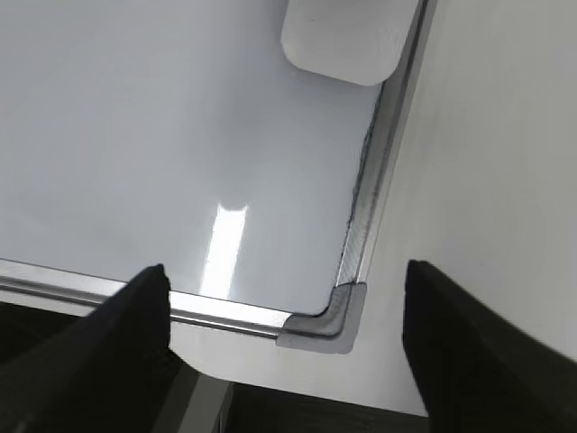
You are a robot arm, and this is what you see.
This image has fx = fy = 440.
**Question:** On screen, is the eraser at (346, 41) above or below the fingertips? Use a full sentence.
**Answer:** The eraser at (346, 41) appears above the fingertips in the picture.

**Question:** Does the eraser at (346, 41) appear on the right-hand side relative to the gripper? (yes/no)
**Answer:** yes

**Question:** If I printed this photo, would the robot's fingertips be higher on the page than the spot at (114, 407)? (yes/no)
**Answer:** Yes.

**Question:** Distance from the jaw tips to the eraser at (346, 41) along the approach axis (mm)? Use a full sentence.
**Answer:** The along-axis distance from the fingertips to the eraser at (346, 41) works out to 149mm.

